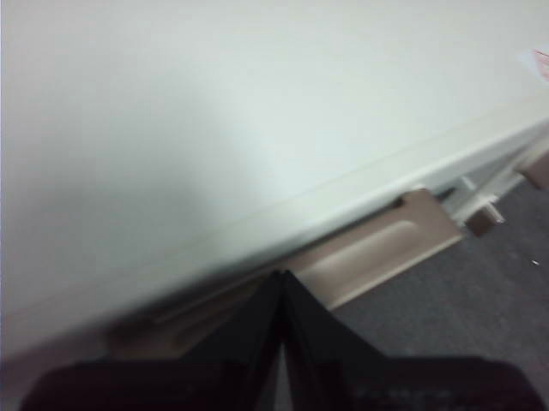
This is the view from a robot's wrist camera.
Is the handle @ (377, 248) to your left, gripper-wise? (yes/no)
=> no
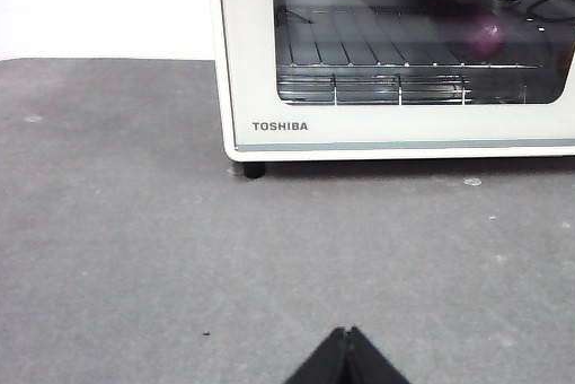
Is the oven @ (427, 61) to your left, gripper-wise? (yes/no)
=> no
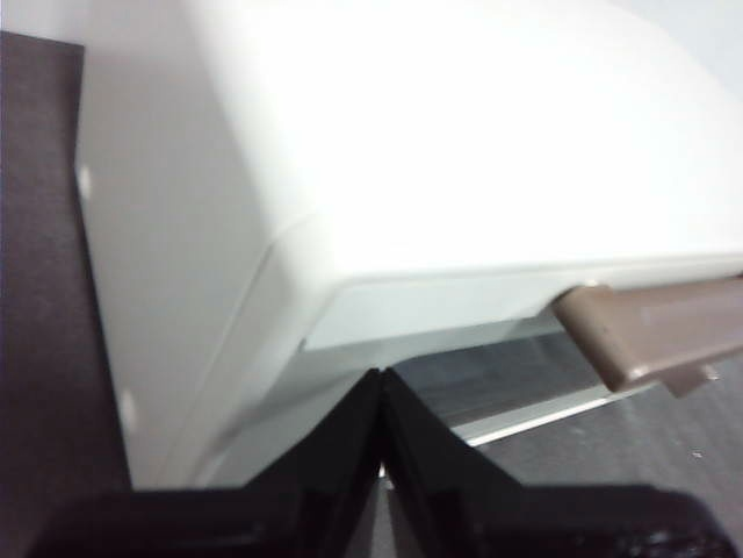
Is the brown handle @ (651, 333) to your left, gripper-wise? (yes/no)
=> no
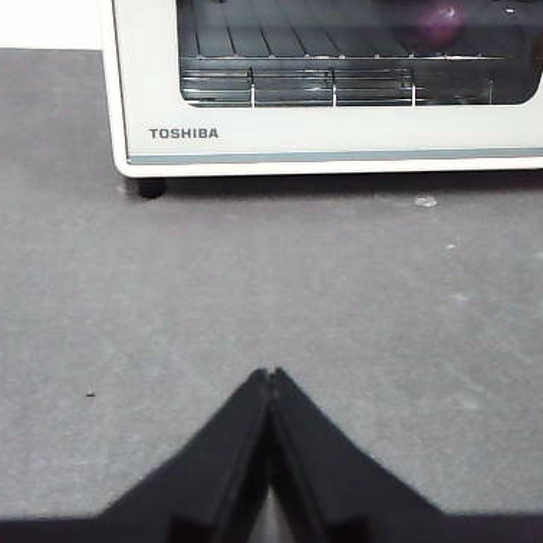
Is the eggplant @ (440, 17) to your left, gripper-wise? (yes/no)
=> no
